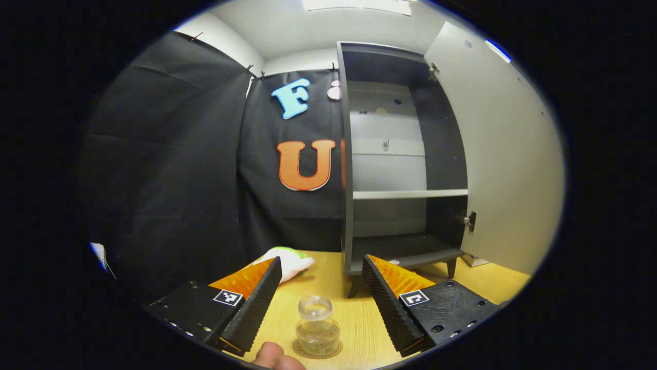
Input: So how far away from us is the spot at x=329, y=211 in this picture? Use a full sentence.
Output: From the lens, the spot at x=329, y=211 is about 75.0 centimeters away.
Input: For this image, determine the depth of the spot at x=238, y=112. Use a full sentence.
Output: The spot at x=238, y=112 sits 80.2 centimeters from the camera.
Input: Which of the spot at x=336, y=297 and the spot at x=432, y=170 is the camera farther from? Use a full sentence.
Output: Of the spot at x=336, y=297 and the spot at x=432, y=170, the more remote from the camera is the spot at x=432, y=170.
